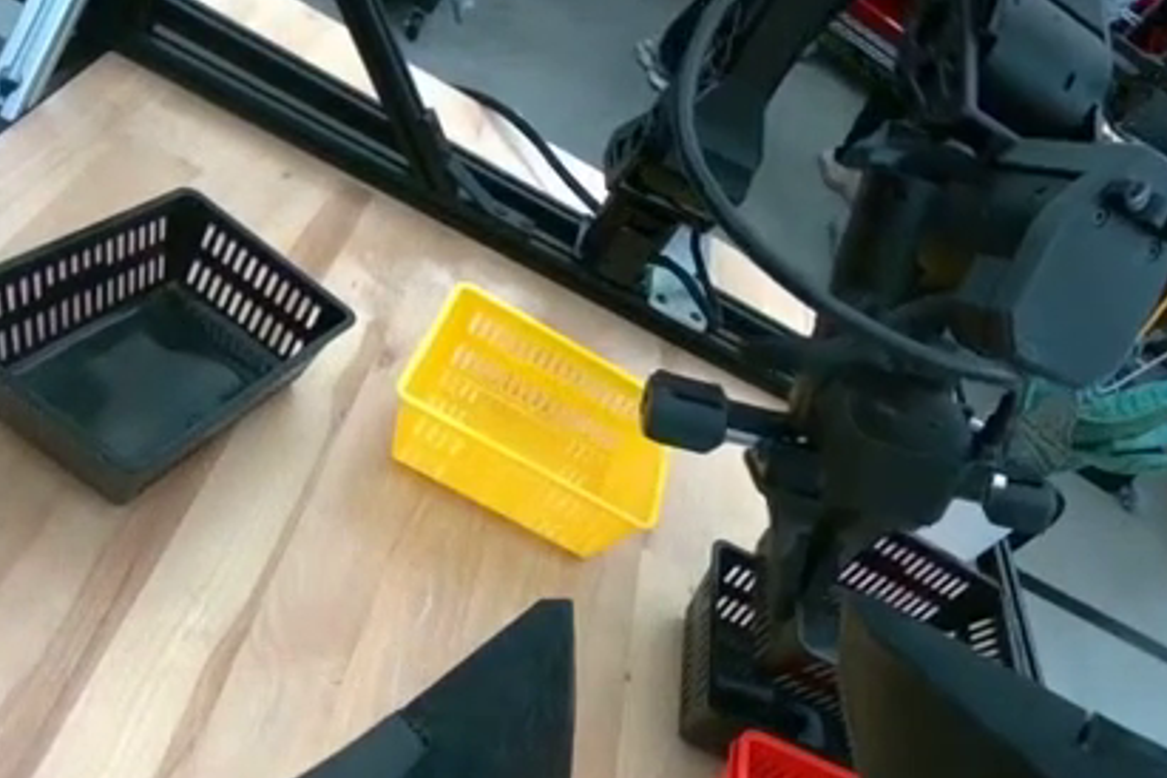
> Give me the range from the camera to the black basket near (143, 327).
469 millimeters
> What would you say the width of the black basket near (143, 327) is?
150 millimeters
